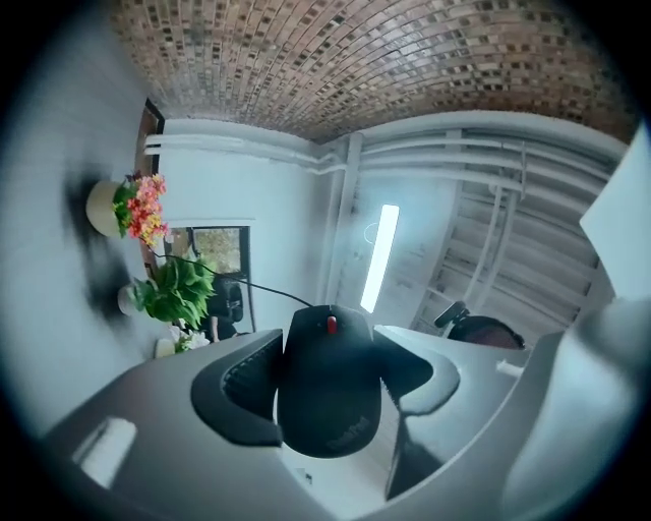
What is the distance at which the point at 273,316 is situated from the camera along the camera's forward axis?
292.2cm

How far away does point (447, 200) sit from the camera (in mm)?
1174

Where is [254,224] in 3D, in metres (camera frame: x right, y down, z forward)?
(-1.055, -0.494, 2.113)

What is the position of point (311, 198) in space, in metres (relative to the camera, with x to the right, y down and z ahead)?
(-0.243, -0.967, 2.415)

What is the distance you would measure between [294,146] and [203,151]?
1.24 meters

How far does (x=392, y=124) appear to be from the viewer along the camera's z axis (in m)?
1.24

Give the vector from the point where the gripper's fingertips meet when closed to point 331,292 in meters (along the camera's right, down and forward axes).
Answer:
(0.072, 0.573, 2.620)

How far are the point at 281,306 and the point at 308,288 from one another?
0.67 meters

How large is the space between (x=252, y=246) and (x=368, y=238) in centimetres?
178.6

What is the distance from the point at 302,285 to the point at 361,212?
5.778 feet

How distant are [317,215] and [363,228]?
815 mm

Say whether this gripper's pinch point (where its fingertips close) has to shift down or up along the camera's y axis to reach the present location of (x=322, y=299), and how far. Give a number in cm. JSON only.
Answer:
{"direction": "down", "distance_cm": 72.3}

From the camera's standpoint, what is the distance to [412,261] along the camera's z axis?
5.763 feet

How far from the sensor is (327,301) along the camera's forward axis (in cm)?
278.4

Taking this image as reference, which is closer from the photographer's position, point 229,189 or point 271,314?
point 229,189

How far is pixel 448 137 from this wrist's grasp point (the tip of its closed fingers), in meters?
1.80

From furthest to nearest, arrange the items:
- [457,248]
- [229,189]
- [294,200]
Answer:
[294,200]
[229,189]
[457,248]

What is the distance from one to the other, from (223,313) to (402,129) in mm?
2982

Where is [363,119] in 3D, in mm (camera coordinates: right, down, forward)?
(392, -1469, 1280)

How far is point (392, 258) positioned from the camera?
2.00m

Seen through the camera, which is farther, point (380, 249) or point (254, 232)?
point (254, 232)

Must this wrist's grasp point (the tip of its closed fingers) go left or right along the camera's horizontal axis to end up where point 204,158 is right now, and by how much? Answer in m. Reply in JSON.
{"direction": "left", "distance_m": 1.507}

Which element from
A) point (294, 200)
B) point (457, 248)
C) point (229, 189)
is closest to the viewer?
point (457, 248)

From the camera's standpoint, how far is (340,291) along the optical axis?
2.94 m

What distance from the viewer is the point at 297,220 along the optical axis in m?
2.44

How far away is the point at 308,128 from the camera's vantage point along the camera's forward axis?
1.65m

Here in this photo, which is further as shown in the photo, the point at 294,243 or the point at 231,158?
the point at 294,243
